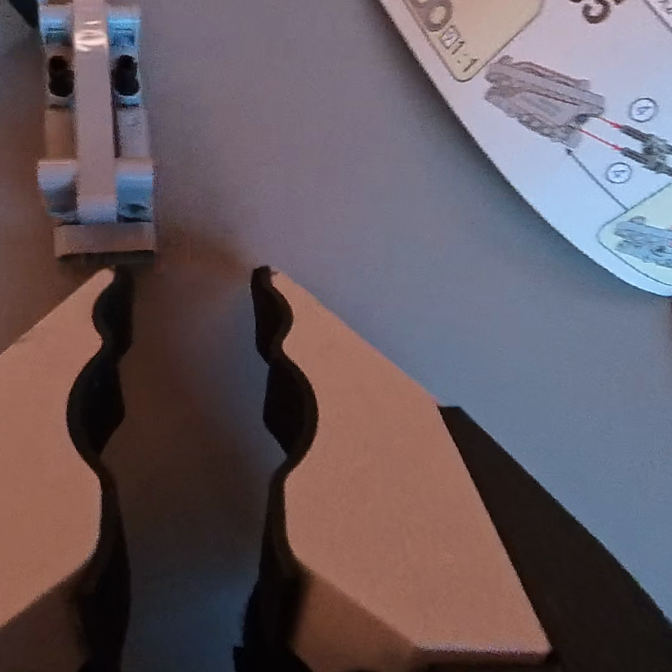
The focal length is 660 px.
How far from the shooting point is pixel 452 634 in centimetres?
6.9

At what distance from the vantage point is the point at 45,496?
0.245 ft

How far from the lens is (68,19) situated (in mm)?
147

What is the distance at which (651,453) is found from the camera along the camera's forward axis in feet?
0.587

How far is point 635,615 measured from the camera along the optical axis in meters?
0.074

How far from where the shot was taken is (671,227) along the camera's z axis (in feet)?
0.557

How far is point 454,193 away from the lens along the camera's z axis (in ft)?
0.606

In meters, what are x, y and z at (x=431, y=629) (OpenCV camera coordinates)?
(0.008, 0.029, 0.069)

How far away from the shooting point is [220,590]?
0.136 meters

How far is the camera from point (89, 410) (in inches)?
3.68
